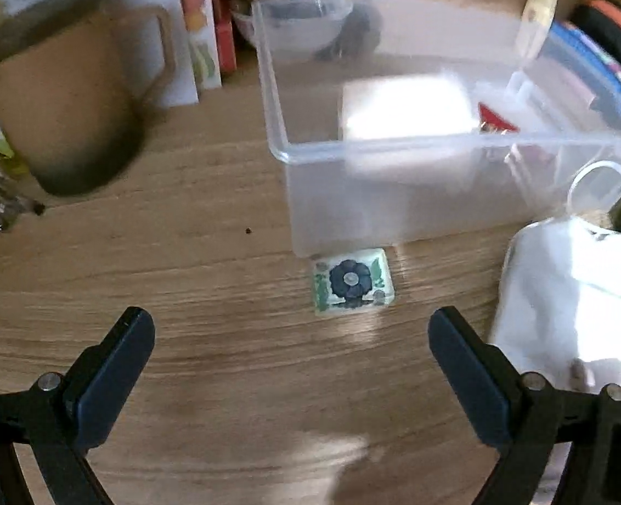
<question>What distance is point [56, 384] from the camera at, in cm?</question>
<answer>6.1 centimetres</answer>
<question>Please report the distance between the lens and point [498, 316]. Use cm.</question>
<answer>13.8 centimetres</answer>
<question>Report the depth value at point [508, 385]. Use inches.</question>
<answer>2.7 inches</answer>
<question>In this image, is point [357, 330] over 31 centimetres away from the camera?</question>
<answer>no</answer>
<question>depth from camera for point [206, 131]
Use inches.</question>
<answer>8.4 inches</answer>
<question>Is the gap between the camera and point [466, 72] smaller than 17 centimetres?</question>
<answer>no</answer>
